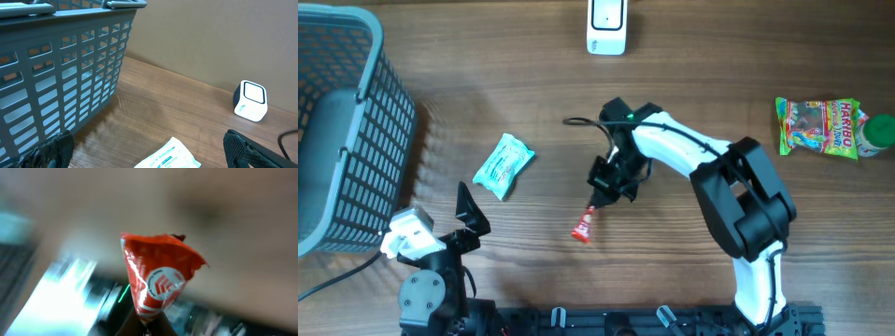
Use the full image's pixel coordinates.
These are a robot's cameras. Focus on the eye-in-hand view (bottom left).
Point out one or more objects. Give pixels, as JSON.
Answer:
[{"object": "packet", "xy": [158, 277]}]

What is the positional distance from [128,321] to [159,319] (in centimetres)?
1.4

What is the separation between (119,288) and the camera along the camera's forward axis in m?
0.36

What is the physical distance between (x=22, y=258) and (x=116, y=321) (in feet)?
0.89

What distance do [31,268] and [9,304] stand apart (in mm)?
89

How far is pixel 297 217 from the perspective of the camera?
62 millimetres

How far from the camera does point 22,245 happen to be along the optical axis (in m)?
0.36

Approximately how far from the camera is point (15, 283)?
0.35 m

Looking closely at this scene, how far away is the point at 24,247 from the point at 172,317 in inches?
14.98

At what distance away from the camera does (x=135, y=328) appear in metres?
0.06

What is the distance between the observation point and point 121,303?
1.117 ft

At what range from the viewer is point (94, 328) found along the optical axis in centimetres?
32.9

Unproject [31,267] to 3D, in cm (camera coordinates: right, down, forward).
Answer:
(-30.0, 4.2, 38.6)

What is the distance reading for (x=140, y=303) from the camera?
0.07 meters

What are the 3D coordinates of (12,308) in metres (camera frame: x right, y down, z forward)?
(-0.333, 0.138, 0.368)
